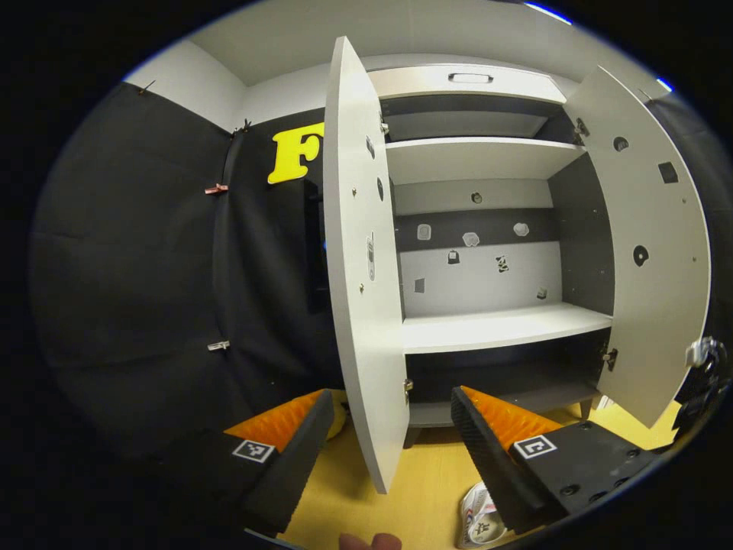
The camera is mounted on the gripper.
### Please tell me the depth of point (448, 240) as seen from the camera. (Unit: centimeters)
64.7 cm

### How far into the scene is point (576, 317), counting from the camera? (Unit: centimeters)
39.2 cm

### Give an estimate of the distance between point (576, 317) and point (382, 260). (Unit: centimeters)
47.8 cm

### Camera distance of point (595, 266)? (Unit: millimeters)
385 mm

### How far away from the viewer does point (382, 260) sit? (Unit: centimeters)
30.5 cm

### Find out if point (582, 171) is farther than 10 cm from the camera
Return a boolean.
true

